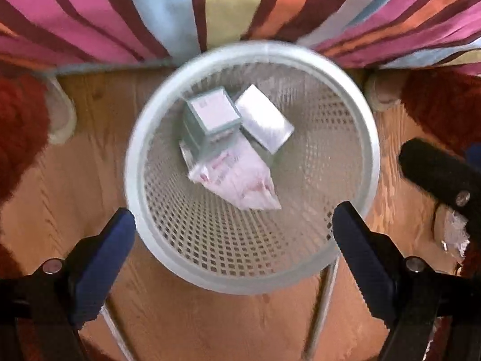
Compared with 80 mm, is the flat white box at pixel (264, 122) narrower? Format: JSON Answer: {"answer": true}
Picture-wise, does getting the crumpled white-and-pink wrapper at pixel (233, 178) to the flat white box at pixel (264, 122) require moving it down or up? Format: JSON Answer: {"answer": "up"}
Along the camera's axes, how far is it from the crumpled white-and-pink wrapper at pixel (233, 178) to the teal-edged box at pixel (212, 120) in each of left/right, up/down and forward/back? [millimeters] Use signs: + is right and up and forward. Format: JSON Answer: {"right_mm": -22, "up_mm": 67, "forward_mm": -54}
